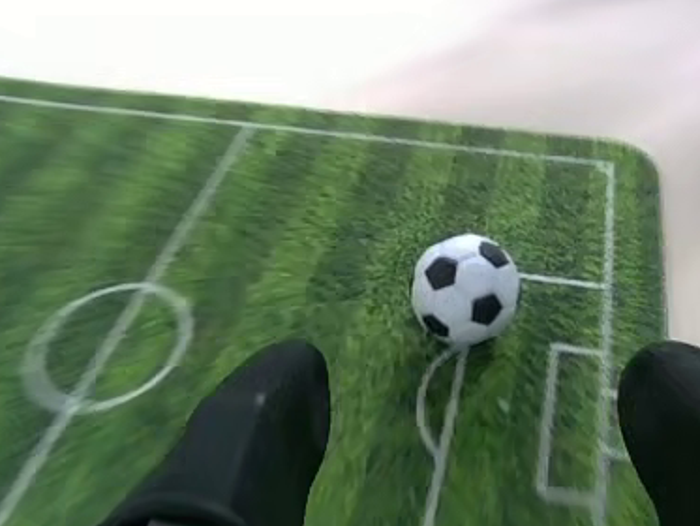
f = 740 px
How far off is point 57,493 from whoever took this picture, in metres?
0.143 metres
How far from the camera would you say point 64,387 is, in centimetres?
16.4 centimetres
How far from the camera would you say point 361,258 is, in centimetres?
18.5 centimetres
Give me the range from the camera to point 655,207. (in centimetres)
18.7 centimetres
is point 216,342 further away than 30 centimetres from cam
Nope
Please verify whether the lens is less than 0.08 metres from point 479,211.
Nope
